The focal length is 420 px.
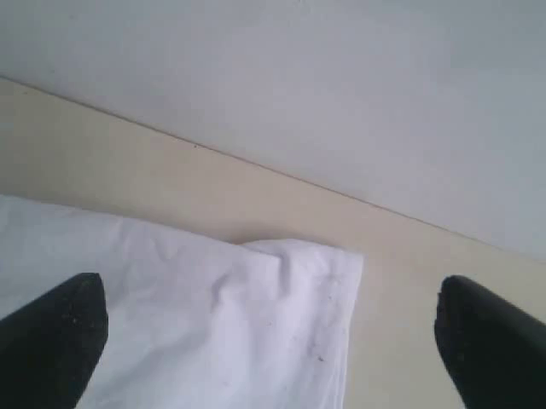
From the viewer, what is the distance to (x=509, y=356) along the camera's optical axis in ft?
0.291

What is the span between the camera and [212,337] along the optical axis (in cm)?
29.9

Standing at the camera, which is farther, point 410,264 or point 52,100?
point 52,100

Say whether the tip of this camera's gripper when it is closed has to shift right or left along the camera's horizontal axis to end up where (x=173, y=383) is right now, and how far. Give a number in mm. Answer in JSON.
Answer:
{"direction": "left", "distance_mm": 66}

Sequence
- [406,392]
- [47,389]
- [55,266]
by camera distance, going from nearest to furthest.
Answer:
[47,389]
[406,392]
[55,266]

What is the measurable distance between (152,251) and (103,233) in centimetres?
5.2

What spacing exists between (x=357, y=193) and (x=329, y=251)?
0.161ft

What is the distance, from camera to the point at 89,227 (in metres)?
0.371

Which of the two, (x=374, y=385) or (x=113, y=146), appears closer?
(x=374, y=385)

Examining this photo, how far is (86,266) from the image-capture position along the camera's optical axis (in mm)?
351

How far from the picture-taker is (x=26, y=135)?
0.449 meters

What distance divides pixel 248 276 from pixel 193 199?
0.296 ft

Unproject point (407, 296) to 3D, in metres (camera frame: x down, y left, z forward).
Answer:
(0.074, -0.093, 0.290)

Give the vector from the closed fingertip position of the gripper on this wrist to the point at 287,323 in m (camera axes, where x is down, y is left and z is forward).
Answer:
(0.063, -0.011, 0.175)

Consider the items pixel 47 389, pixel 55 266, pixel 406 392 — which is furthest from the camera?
pixel 55 266

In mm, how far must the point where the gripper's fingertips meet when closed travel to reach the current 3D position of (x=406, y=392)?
188

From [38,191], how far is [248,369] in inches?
10.54

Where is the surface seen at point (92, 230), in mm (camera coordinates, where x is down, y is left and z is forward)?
(37, 156, 369)

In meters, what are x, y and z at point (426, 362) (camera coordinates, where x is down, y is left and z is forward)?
(0.110, -0.097, 0.267)

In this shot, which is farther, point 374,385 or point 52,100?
point 52,100

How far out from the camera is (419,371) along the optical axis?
0.870 feet

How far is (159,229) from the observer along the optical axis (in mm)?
356

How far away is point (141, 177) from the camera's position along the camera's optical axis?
0.392 m

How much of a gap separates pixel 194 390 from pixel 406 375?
13.8cm

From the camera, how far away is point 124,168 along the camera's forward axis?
1.318 ft

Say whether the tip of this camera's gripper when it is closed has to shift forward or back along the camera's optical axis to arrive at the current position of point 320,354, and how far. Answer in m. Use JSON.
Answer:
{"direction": "forward", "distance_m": 0.160}

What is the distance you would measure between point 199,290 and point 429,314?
0.165 m
